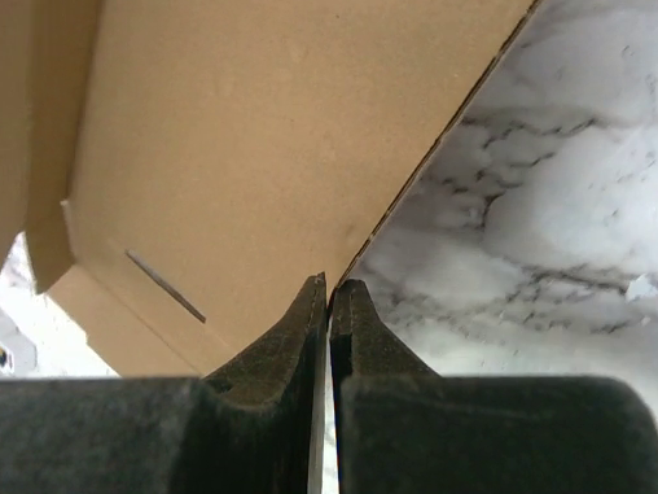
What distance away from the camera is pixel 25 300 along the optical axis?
374 millimetres

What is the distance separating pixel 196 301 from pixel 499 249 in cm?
13.5

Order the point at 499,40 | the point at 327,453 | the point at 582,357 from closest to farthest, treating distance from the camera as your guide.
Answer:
the point at 327,453 → the point at 499,40 → the point at 582,357

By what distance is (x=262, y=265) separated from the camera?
0.665 ft

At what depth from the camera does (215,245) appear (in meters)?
0.213

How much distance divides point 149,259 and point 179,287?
0.020 meters

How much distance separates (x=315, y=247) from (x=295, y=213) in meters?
0.014

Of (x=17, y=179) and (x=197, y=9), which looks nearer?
(x=197, y=9)

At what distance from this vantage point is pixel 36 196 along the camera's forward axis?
0.237 m

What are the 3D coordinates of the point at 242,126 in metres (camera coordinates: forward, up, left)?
(0.183, 0.043, 0.031)

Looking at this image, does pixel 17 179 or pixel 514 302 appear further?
pixel 17 179

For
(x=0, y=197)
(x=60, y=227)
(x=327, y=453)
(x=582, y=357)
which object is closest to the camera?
(x=327, y=453)

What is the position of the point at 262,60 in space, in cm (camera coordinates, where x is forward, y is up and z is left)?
(16.9, 6.2, 2.2)

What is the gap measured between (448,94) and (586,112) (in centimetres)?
4.3

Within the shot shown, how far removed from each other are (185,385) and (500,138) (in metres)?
0.149

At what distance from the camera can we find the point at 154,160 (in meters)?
0.214

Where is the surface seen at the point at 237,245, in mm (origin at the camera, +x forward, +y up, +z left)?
(206, 1, 36)

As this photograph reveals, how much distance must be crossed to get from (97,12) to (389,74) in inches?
4.99

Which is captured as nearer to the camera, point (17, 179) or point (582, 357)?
point (582, 357)

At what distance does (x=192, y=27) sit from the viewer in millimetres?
180

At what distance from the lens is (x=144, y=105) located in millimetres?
206

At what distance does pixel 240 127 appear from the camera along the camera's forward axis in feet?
0.604

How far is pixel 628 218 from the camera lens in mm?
146
